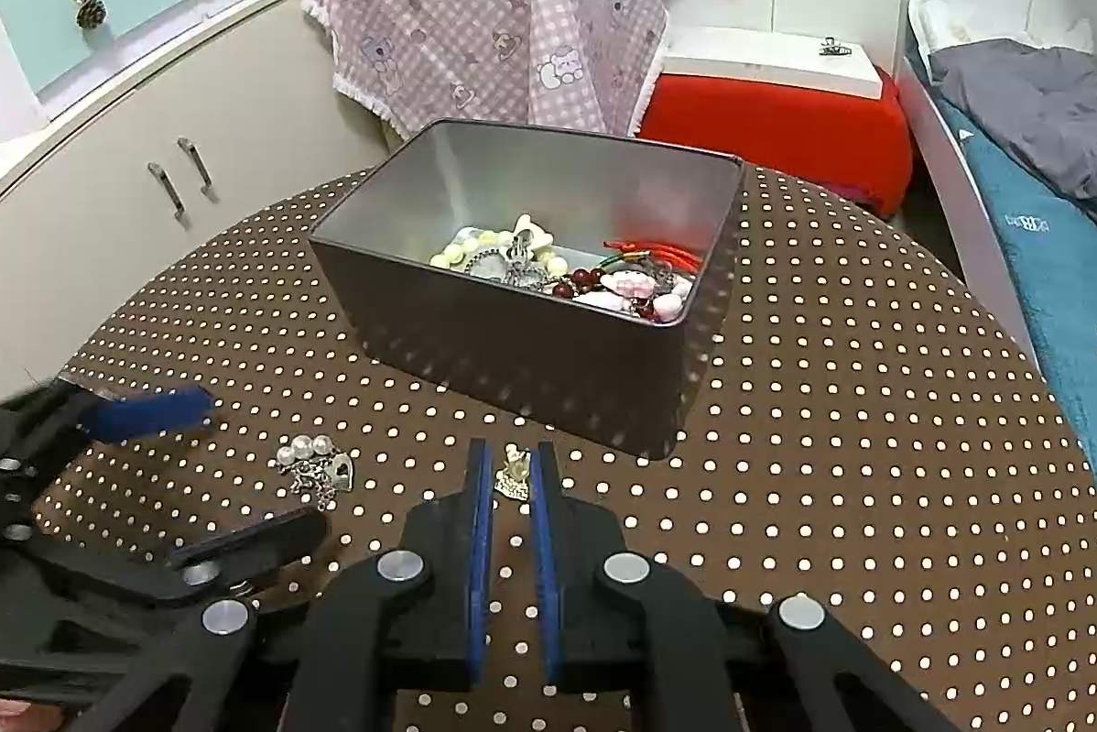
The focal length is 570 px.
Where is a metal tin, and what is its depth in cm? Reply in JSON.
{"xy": [617, 379], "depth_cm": 16.7}
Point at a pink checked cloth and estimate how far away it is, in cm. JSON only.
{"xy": [515, 4], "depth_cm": 83.3}
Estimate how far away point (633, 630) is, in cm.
6.6
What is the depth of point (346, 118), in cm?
108.8
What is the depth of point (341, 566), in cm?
17.8
